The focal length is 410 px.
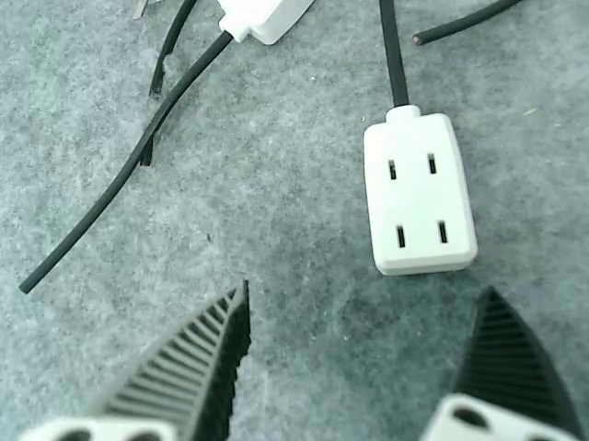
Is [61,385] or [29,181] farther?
[29,181]

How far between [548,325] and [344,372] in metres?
0.067

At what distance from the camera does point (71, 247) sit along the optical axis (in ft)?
0.593

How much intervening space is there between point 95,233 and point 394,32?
0.488ft

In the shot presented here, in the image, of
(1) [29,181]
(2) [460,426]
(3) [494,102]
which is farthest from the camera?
(1) [29,181]

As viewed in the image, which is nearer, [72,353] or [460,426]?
[460,426]

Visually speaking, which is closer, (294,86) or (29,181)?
(294,86)

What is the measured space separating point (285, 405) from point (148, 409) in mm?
75

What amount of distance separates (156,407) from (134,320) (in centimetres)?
9.4

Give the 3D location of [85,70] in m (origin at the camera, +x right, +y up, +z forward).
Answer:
(-0.101, 0.074, 0.203)

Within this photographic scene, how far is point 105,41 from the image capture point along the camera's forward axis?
0.204 meters

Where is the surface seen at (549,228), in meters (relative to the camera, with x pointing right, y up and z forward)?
(0.084, -0.002, 0.137)

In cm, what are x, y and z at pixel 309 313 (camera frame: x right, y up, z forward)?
(0.6, -3.3, 15.0)

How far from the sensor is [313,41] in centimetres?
17.5

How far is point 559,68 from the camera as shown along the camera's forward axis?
14.8cm

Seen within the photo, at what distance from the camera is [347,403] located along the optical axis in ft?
0.459

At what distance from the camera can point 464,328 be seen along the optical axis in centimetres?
13.6

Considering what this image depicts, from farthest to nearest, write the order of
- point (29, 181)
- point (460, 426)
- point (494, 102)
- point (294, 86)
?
point (29, 181) > point (294, 86) > point (494, 102) > point (460, 426)

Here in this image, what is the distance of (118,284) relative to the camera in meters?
0.172

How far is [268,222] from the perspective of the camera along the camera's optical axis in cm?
16.2

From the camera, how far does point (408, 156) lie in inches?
5.27

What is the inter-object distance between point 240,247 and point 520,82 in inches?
4.71

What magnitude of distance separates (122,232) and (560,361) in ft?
0.547
